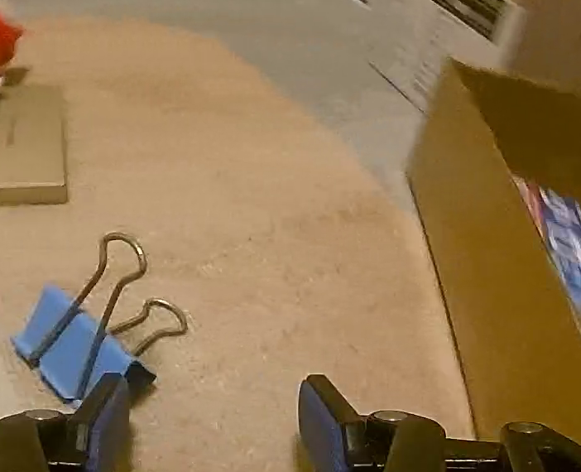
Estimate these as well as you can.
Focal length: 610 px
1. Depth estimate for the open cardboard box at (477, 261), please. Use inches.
Measured from the camera, the open cardboard box at (477, 261) is 8.4in away.
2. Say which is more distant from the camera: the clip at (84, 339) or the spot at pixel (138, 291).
Checking the clip at (84, 339) against the spot at pixel (138, 291), the farther from the camera turns out to be the spot at pixel (138, 291).
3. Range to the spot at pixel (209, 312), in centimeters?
The spot at pixel (209, 312) has a depth from the camera of 20.9cm.
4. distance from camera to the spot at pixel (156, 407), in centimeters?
The distance between the lens and the spot at pixel (156, 407) is 17.5cm.
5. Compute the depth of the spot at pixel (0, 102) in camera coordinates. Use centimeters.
From where the picture was taken, the spot at pixel (0, 102) is about 26.6cm away.
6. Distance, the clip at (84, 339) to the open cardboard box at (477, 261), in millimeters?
Taking depth into account, the clip at (84, 339) and the open cardboard box at (477, 261) are 135mm apart.
